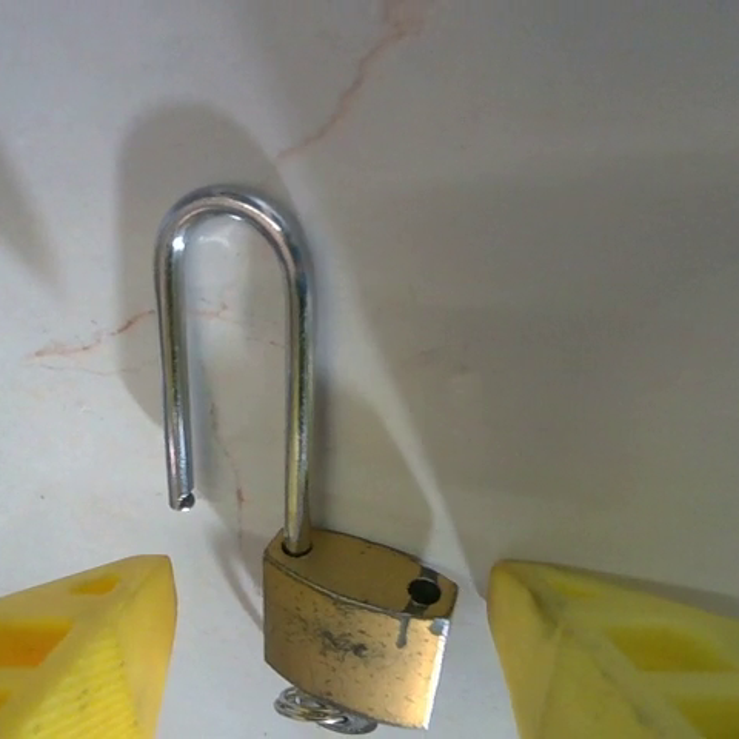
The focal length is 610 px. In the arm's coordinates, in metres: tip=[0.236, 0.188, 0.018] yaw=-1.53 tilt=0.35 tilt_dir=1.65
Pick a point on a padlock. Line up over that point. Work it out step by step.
Padlock: at (359, 611)
Spot straight below the gripper: (342, 585)
Error right in the picture: about 0.005 m
Error up in the picture: about 0.002 m
Picture right, in the arm's axes = (cos(yaw), sin(yaw)) = (cos(-1.53), sin(-1.53)) = (0.041, -0.999)
Picture up, in the arm's axes = (-sin(yaw), cos(yaw)) = (0.999, 0.041)
Move = error right * picture right + error up * picture up = 0.005 * (0.041, -0.999) + 0.002 * (0.999, 0.041) = (0.002, -0.005) m
Goal = tip + move = (0.236, 0.188) + (0.002, -0.005) = (0.238, 0.183) m
Distance to move = sqrt(0.002^2 + (-0.005)^2) = 0.005 m
Lined up before moving (within 0.02 m)? 0.005 < 0.02, so yes
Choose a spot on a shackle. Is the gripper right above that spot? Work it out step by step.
Shackle: at (239, 203)
Spot straight below the gripper: (342, 585)
Error right in the picture: about -0.017 m
Error up in the picture: about 0.056 m
Picture right, in the arm's axes = (cos(yaw), sin(yaw)) = (cos(-1.53), sin(-1.53)) = (0.041, -0.999)
Picture up, in the arm's axes = (-sin(yaw), cos(yaw)) = (0.999, 0.041)
Move = error right * picture right + error up * picture up = -0.017 * (0.041, -0.999) + 0.056 * (0.999, 0.041) = (0.055, 0.019) m
Goal = tip + move = (0.236, 0.188) + (0.055, 0.019) = (0.291, 0.207) m
Distance to move = sqrt(0.055^2 + 0.019^2) = 0.058 m
Lined up (within 0.02 m)? 0.058 >= 0.02, so no
